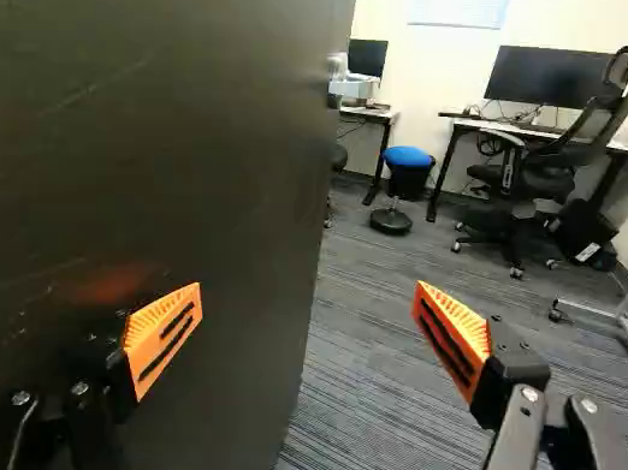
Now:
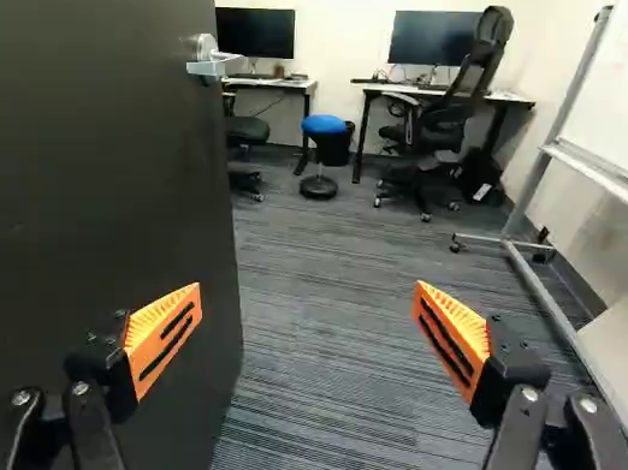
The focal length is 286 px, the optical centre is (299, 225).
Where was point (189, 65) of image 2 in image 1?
[332, 84]
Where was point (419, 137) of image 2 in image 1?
[519, 181]
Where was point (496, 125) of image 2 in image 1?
[608, 178]
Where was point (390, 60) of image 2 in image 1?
[486, 96]
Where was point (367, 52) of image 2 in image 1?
[461, 86]
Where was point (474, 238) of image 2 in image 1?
[582, 309]
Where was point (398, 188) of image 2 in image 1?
[483, 234]
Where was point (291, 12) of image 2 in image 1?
[384, 43]
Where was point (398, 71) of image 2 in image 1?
[494, 108]
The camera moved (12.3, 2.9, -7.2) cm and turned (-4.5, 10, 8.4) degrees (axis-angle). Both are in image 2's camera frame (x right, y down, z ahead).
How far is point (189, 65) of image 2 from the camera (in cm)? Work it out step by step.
Match in image 1: (332, 84)
Lens distortion: small
Corrected for the turn = (332, 84) rotated by (4.5, -10, -8.4) degrees = (259, 55)
Shift in x = 259 - 189 = 70 px
Pixels from centre = 259 - 299 = -40 px
Depth = (focal length × move right - pixels from centre × move ahead) / shift = (286 × 12.3 - (-40) × (-7.2)) / 70 = (3517.8 - 288) / 70 = 3229.8 / 70 = 46.1 cm
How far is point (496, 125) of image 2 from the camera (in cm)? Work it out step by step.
Match in image 1: (608, 178)
Lens distortion: too large to triangulate
Estimated depth ≈ 243.9 cm
